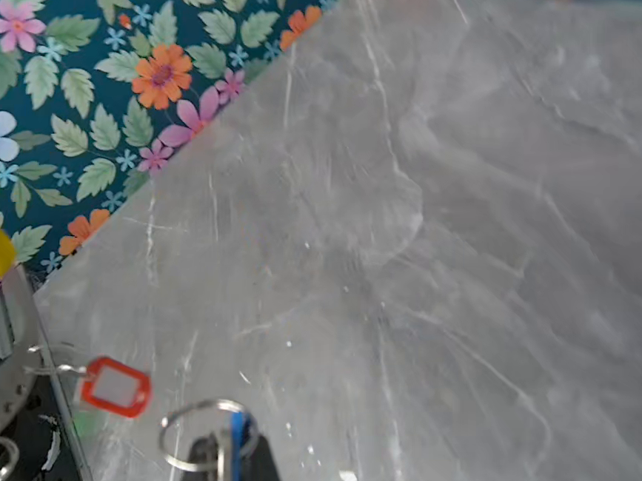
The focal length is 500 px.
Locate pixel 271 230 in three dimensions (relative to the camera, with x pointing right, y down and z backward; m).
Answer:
(-0.059, -0.012, -0.574)

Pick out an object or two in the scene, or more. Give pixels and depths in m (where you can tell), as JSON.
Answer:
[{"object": "blue-tag key", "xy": [238, 435], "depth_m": 0.092}, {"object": "keyring", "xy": [117, 388]}]

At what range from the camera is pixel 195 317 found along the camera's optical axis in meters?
0.545

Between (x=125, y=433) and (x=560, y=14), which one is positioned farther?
(x=560, y=14)

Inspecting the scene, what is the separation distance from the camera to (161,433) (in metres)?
0.475

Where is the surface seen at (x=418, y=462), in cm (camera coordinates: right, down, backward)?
(6.5, 14.7, -40.2)

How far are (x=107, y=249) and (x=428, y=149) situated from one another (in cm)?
43.5

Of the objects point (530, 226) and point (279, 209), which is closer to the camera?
point (530, 226)

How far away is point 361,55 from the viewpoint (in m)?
0.696

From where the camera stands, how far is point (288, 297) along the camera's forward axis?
0.516m

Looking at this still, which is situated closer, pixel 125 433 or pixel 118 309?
pixel 125 433

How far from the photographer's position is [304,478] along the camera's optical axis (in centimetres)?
42.0

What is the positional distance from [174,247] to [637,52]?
0.527 m

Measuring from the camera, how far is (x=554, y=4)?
2.027 feet

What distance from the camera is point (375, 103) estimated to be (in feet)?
2.066

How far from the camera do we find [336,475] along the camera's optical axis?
0.414m

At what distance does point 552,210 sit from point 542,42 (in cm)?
21.9

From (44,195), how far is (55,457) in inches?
14.75
